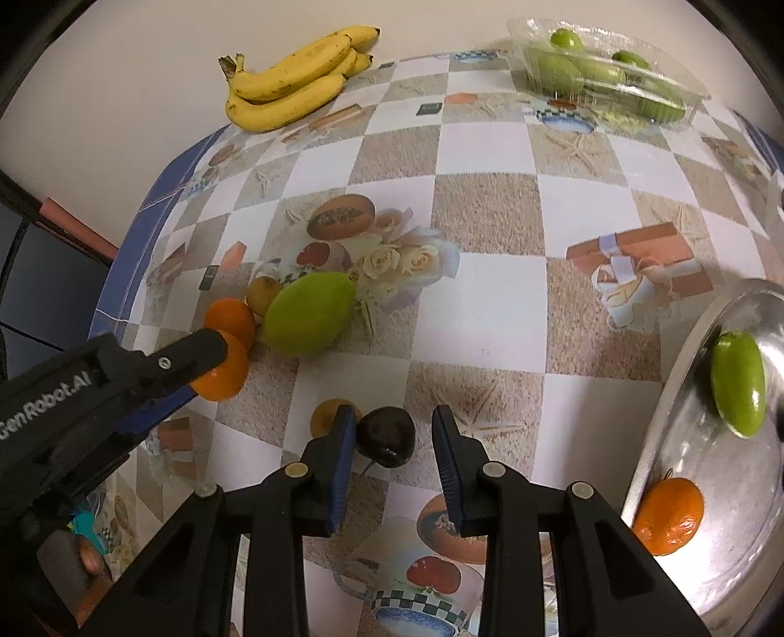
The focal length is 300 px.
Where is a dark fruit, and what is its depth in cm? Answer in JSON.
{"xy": [385, 432], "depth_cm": 12.2}
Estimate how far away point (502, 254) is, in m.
0.149
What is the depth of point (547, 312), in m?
0.133
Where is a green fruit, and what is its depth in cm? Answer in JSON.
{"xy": [308, 312], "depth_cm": 14.2}
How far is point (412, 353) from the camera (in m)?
0.151
